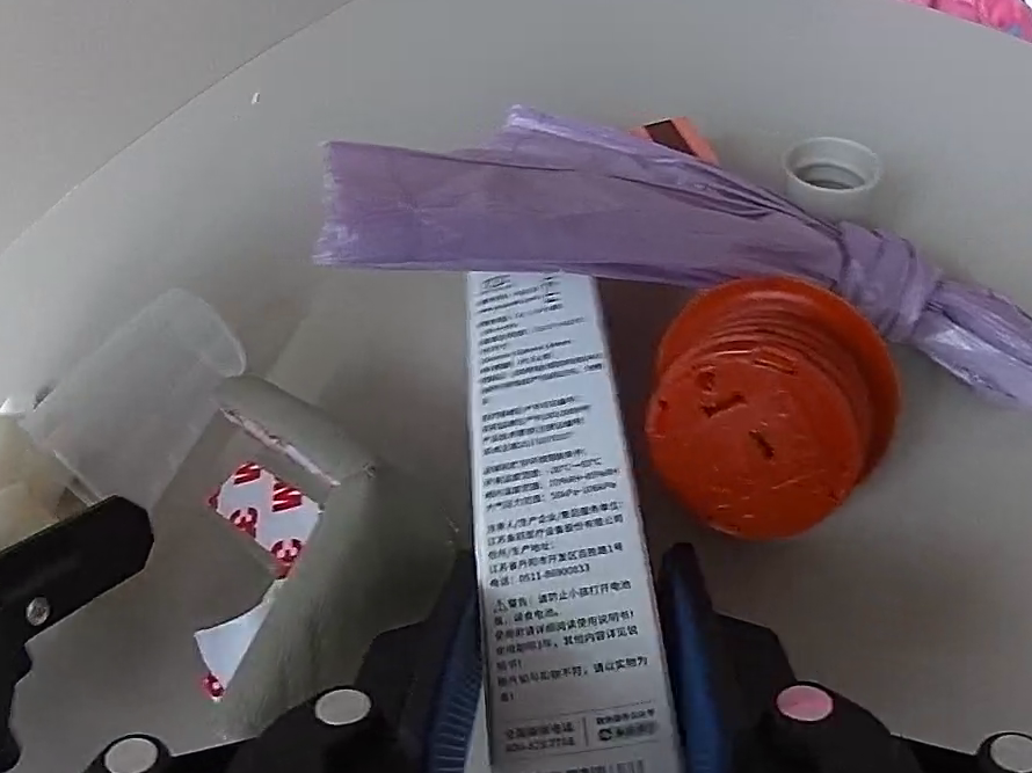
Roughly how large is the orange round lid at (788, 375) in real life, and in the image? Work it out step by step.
Physical size ≈ 4.3 cm
Endpoints: (681, 501), (848, 305)
Size in pixels = sqrt((848 - 681)^2 + (501 - 305)^2) = 257 px
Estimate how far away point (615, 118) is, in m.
0.228
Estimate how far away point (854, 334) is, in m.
0.112
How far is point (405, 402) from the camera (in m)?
0.170
